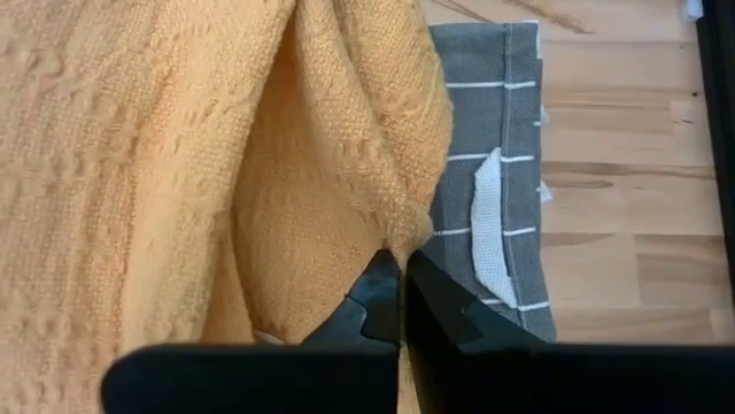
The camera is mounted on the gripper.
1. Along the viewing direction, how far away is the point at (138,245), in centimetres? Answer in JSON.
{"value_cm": 13.5}
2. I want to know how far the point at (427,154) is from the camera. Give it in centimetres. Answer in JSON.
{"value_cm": 12.0}
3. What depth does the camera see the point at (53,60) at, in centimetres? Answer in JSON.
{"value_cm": 14.3}
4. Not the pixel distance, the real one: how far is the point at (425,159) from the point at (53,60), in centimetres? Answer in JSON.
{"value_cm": 14.9}
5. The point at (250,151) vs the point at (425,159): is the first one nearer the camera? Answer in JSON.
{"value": false}
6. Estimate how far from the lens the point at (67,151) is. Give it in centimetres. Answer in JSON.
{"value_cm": 14.2}
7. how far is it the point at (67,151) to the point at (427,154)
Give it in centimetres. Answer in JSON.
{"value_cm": 13.8}
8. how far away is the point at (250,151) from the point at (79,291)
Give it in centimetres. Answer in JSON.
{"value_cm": 8.4}
